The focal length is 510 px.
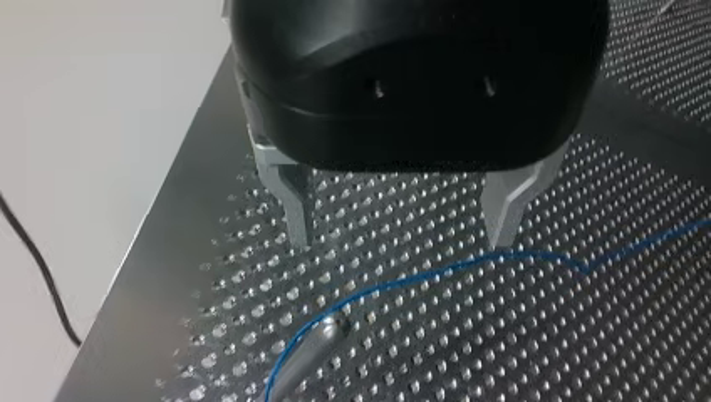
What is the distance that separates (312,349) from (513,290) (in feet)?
0.87

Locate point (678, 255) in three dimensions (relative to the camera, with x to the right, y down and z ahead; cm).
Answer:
(33.5, 4.1, 54.1)

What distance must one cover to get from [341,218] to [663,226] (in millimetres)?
375

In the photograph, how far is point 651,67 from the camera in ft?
2.41

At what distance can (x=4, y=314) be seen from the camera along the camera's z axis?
296mm

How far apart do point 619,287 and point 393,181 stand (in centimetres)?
23.7

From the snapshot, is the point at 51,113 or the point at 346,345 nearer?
the point at 346,345

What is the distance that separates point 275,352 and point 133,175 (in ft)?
0.55

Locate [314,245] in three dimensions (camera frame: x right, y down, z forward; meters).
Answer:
(-0.036, 0.022, 0.389)

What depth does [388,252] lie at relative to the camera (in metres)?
0.41

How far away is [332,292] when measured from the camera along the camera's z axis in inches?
14.83

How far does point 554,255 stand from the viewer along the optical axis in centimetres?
47.2

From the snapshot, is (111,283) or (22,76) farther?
(22,76)

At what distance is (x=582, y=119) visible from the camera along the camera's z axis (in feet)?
1.99

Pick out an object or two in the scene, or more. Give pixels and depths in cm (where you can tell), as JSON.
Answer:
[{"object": "thin metal post", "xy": [306, 355], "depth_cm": 22.5}, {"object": "blue cable", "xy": [436, 272]}]

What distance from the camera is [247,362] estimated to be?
0.33 m

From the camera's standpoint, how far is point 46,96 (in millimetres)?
387

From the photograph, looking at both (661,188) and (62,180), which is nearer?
(62,180)
